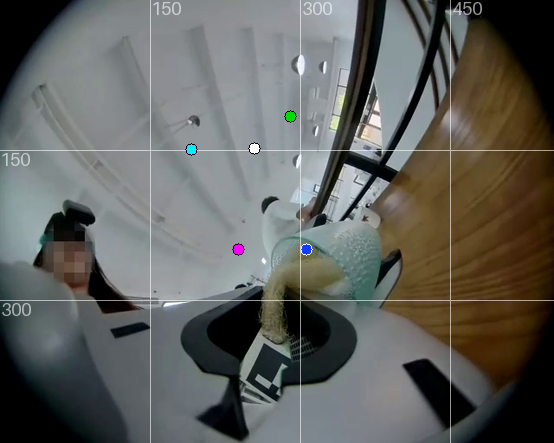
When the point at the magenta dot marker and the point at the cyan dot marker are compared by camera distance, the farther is the point at the magenta dot marker.
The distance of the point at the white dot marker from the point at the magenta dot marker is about 11 feet.
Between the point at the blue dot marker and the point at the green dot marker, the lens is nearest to the point at the blue dot marker.
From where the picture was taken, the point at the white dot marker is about 12 feet away.
